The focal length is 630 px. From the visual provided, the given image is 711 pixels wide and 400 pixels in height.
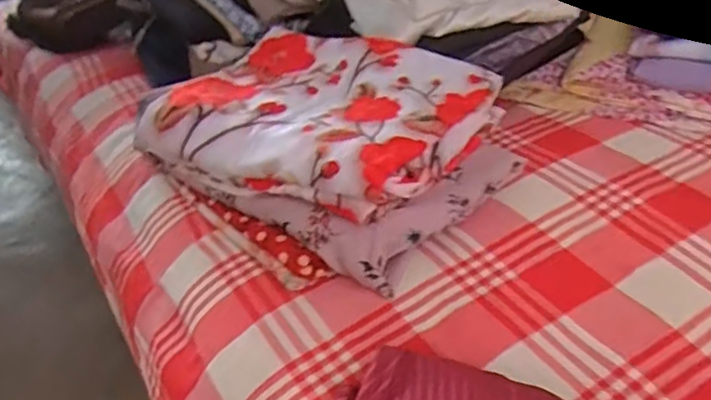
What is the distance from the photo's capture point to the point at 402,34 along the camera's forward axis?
650 mm

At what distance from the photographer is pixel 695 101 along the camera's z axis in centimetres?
67.5

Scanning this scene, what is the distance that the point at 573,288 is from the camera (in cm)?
50.0

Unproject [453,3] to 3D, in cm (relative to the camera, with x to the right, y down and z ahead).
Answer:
(10.3, -20.6, 66.0)

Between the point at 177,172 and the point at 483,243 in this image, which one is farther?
the point at 177,172

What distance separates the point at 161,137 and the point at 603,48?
1.683 ft

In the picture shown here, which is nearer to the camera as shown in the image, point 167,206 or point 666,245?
point 666,245

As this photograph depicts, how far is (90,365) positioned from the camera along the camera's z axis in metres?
1.047

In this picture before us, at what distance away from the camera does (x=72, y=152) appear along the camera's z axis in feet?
2.695

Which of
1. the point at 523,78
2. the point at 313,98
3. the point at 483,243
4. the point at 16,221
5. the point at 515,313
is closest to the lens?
the point at 515,313

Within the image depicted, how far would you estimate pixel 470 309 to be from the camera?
49.1 cm

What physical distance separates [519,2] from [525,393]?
443 mm

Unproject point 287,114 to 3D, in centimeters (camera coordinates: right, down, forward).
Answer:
(-6.5, -8.2, 60.4)

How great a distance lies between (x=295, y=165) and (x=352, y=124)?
0.067 m

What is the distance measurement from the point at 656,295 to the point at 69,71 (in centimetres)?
85.0

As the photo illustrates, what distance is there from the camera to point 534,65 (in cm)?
76.4

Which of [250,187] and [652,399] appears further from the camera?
[250,187]

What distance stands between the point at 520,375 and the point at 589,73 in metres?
0.423

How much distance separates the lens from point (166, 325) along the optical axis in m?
0.569

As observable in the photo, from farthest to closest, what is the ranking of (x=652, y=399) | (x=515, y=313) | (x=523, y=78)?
(x=523, y=78) > (x=515, y=313) > (x=652, y=399)

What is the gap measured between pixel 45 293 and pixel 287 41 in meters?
0.935

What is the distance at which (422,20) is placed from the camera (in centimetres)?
65.2

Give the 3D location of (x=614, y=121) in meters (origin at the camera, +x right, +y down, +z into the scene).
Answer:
(0.287, -0.087, 0.698)
